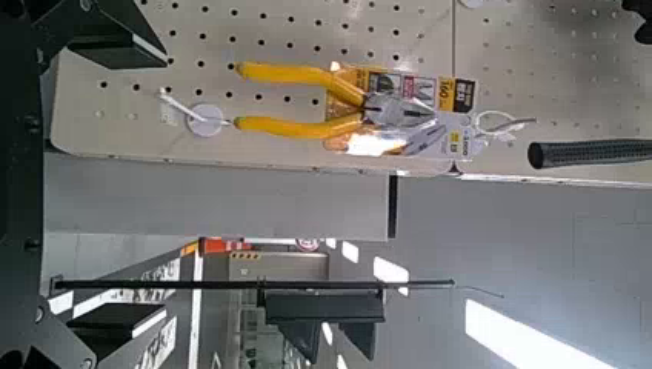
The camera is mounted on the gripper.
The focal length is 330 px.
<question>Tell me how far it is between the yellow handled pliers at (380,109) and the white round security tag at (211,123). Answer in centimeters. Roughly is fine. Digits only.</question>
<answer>17</answer>
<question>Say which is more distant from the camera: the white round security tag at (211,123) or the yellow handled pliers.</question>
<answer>white round security tag</answer>
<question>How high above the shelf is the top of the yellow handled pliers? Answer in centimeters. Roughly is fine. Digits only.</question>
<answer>9</answer>
